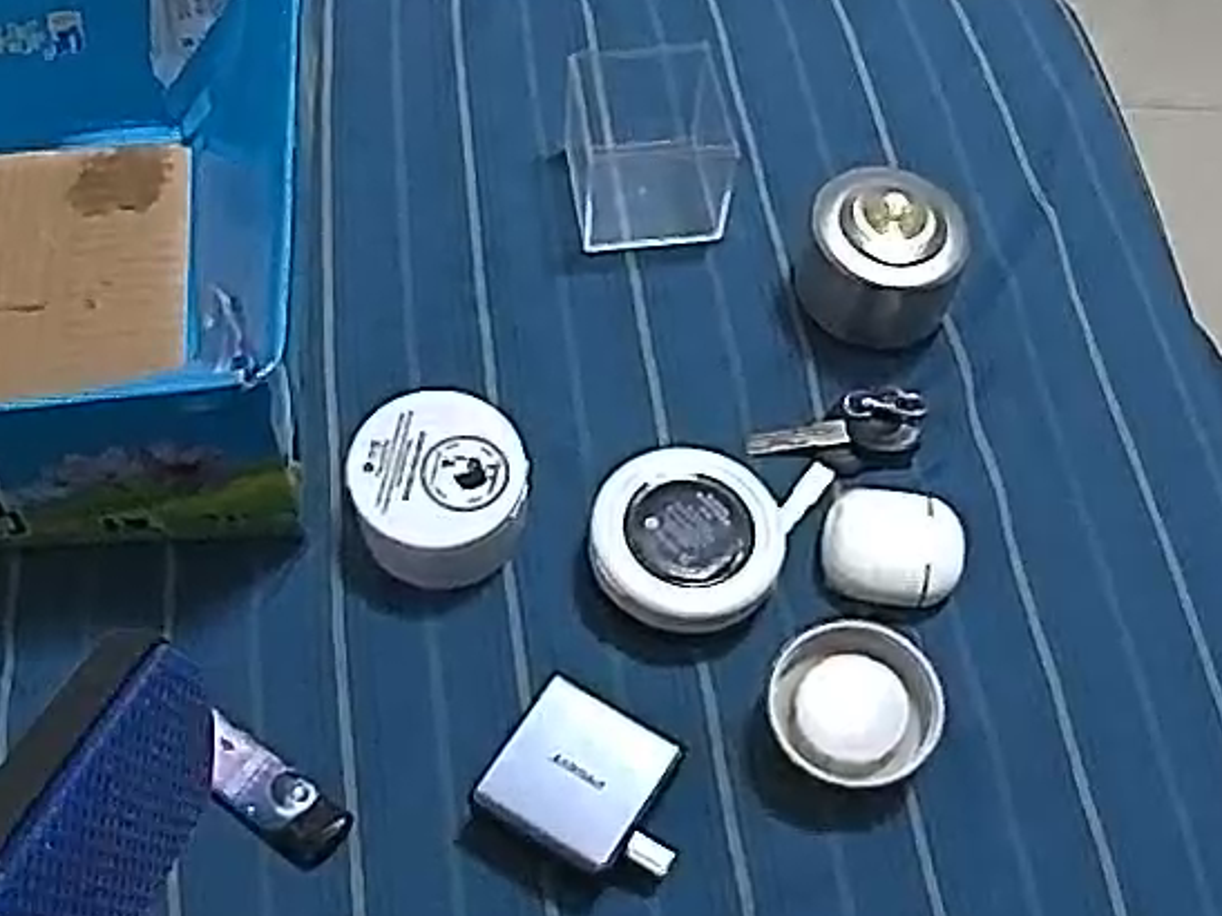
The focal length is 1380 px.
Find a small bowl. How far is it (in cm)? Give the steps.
Position in the image: (854, 704)
Edges: (767, 705), (943, 705)
Apparent size = 943 - 767 = 176 px
Physical size ~ 6.3 cm
Distance = focal length * physical size / apparent size = 1380 * 6.3 / 176 = 49.4 cm
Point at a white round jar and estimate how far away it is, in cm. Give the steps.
Position in the image: (441, 488)
Edges: (438, 389), (438, 590)
Apparent size = 590 - 389 = 201 px
Physical size ~ 7.4 cm
Distance = focal length * physical size / apparent size = 1380 * 7.4 / 201 = 50.8 cm
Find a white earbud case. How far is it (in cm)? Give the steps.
Position in the image: (892, 544)
Edges: (818, 546), (962, 555)
Apparent size = sqrt((962 - 818)**2 + (555 - 546)**2) = 144 px
Physical size ~ 5.5 cm
Distance = focal length * physical size / apparent size = 1380 * 5.5 / 144 = 52.7 cm
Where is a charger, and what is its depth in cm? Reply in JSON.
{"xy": [579, 771], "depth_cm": 42.9}
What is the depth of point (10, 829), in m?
0.081
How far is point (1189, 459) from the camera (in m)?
0.572
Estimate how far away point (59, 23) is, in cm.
54.6
